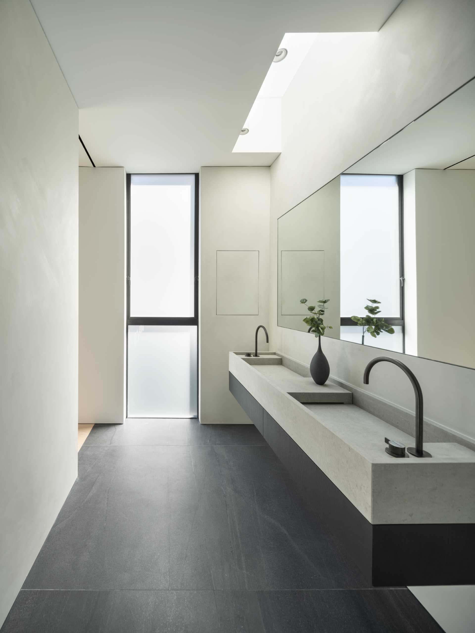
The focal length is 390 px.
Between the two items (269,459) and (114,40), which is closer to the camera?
(114,40)

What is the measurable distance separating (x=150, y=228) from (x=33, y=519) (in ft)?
10.7

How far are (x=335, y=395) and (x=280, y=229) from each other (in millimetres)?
2029

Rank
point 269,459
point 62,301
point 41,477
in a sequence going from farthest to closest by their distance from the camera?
point 269,459
point 62,301
point 41,477

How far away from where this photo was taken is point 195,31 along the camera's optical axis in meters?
2.11

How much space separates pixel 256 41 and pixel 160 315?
9.73 ft

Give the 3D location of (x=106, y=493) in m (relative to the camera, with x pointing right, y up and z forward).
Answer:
(-0.91, -1.24, 2.73)

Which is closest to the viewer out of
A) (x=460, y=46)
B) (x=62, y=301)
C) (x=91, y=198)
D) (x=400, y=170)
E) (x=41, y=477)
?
(x=460, y=46)

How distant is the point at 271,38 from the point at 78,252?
248 centimetres

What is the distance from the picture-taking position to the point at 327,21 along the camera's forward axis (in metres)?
2.05

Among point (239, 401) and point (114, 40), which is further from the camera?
point (239, 401)

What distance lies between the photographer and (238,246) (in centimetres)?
433

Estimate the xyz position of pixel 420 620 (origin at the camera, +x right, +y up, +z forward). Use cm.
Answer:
(77, -127, 164)

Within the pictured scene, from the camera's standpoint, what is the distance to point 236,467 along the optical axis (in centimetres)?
319

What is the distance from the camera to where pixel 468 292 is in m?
1.30

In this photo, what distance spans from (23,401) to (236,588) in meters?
1.32

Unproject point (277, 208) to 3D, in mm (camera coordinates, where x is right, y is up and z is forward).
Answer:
(408, 1108, 4027)

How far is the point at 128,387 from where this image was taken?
450 cm

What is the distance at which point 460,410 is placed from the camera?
1.43m

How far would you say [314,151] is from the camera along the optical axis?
2.94m

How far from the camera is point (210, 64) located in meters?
2.41

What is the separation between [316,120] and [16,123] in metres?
2.04
